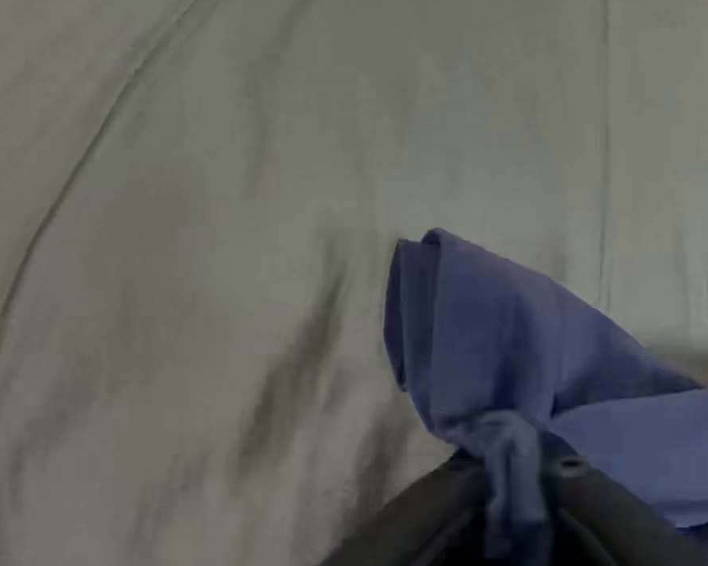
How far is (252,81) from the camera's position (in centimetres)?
22.0

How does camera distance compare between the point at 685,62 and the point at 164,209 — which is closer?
the point at 164,209

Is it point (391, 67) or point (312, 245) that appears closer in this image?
point (312, 245)

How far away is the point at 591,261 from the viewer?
195mm

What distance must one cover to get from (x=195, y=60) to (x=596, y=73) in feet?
0.838

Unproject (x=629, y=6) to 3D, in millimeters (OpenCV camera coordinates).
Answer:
(238, -264, 315)

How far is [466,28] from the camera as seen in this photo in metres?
0.258

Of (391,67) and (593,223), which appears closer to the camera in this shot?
(593,223)

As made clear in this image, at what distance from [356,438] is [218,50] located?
0.207m

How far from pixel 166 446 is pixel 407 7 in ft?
0.901

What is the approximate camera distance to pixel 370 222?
0.193 meters

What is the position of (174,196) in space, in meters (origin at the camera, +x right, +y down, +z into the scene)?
(-0.080, -0.035, 0.191)

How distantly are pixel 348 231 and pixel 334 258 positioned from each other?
1.4cm

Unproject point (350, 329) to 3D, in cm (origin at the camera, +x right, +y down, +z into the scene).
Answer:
(-0.2, 1.8, 17.4)

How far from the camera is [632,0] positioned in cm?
32.4

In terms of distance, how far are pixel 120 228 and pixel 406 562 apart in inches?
6.75

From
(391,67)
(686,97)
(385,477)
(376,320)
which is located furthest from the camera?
(686,97)

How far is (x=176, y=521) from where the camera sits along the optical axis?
143 millimetres

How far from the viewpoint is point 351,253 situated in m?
0.187

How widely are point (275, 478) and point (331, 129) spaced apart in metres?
0.152

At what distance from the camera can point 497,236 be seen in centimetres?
19.5

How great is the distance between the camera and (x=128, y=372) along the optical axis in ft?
0.529

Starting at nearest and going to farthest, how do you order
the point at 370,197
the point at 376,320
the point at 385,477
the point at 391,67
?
the point at 385,477 < the point at 376,320 < the point at 370,197 < the point at 391,67
